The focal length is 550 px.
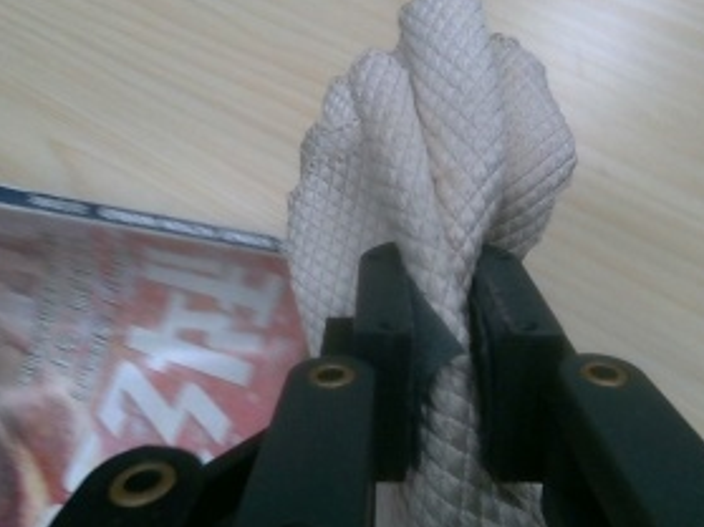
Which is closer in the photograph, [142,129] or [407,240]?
[407,240]

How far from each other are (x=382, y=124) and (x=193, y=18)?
0.210m

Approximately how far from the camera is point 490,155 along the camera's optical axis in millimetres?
95

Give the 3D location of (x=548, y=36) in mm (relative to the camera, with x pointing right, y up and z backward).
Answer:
(95, 110, -257)

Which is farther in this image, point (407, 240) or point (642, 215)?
point (642, 215)

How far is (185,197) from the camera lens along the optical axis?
0.219m

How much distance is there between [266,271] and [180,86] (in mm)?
104

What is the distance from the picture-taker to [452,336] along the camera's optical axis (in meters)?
0.085

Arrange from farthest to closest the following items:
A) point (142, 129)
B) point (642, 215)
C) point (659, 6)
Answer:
point (659, 6)
point (142, 129)
point (642, 215)

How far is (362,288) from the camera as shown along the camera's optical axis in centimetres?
8.6

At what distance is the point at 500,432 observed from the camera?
7.6 cm

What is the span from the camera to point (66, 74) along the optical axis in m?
0.253

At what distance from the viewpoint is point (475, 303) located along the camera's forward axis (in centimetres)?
8.6

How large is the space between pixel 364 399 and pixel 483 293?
0.098ft

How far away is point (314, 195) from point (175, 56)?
0.585 feet

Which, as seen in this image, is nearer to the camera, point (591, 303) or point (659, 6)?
point (591, 303)

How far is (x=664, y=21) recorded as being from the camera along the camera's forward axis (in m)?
0.259

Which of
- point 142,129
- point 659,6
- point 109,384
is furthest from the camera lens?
point 659,6

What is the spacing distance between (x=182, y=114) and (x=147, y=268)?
7.7 centimetres

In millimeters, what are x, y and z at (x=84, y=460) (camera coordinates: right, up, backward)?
(-81, -60, -173)

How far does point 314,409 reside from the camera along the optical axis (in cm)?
6.4

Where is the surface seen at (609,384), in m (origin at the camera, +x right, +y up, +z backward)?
(0.032, -0.015, -0.066)

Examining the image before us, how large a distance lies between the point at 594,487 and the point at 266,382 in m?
0.141
